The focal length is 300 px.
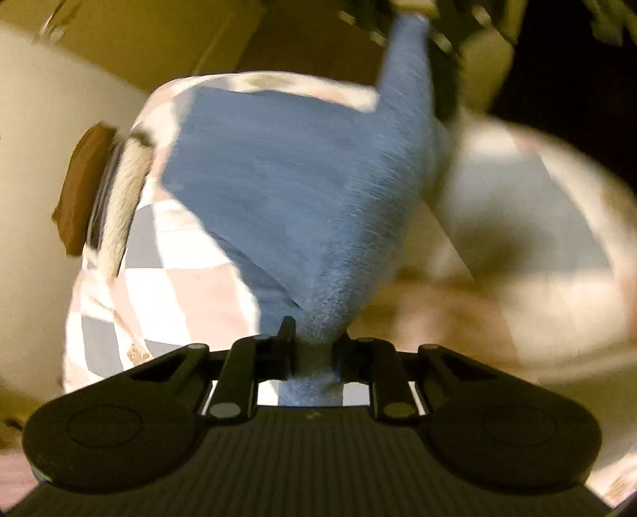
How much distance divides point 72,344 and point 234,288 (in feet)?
1.943

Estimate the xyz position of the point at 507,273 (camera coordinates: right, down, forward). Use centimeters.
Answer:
(15.6, 1.4, 20.4)

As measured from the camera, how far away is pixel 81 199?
1.387 feet

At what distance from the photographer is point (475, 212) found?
21.9cm

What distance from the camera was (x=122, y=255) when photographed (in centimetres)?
51.5

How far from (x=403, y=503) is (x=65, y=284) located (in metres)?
1.869

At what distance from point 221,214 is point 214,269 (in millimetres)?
82

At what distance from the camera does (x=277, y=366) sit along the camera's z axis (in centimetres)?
10.5

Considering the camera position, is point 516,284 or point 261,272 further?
point 261,272

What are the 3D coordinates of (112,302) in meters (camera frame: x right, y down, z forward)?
(-0.433, 0.100, 0.527)

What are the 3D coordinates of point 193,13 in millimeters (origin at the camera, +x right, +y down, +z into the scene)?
(-583, -1169, 983)

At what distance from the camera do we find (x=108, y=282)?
0.525 m

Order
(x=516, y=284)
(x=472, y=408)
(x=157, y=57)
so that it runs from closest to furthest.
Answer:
(x=472, y=408), (x=516, y=284), (x=157, y=57)

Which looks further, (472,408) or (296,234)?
(296,234)

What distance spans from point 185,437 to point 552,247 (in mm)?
255

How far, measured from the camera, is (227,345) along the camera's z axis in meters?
0.336

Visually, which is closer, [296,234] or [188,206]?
[296,234]

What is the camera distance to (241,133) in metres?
0.327

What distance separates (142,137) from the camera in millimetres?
545

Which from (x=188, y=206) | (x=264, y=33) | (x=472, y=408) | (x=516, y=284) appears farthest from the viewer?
(x=264, y=33)

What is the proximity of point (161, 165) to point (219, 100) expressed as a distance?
0.680 ft

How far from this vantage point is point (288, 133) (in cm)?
29.8

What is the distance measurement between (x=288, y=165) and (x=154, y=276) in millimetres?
301
